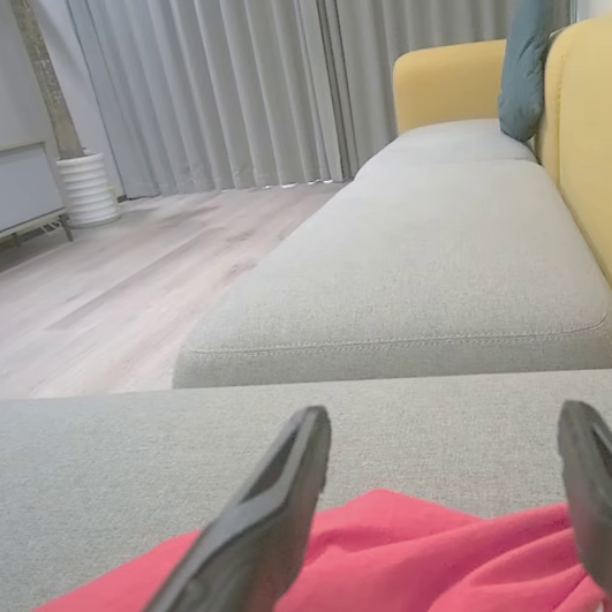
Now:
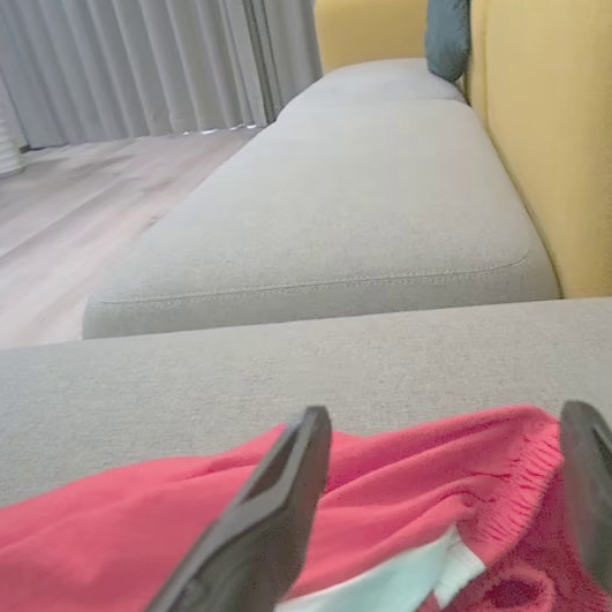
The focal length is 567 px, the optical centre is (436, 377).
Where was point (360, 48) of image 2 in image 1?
[436, 110]
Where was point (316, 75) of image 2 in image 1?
[392, 134]
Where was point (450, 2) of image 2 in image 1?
[525, 68]
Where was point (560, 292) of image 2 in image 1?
out of view
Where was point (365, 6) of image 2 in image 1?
[441, 71]
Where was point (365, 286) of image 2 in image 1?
[443, 345]
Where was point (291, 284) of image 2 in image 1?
[371, 340]
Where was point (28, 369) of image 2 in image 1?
[129, 417]
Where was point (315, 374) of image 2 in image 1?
[401, 437]
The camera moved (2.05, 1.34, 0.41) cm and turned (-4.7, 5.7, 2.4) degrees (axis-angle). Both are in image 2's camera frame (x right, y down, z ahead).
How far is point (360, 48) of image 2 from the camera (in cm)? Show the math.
Match in image 1: (436, 110)
Lens distortion: small
With the camera's turn undone = (436, 110) rotated by (4.7, -5.7, -2.4) degrees = (365, 50)
Shift in x = 365 - 360 = 5 px, too small to triangulate
Depth ≈ 259.2 cm
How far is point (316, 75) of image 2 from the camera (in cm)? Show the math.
Match in image 1: (392, 134)
Lens distortion: small
With the camera's turn undone = (392, 134) rotated by (4.7, -5.7, -2.4) degrees = (320, 76)
Shift in x = 320 - 316 = 4 px, too small to triangulate
Depth ≈ 347.2 cm
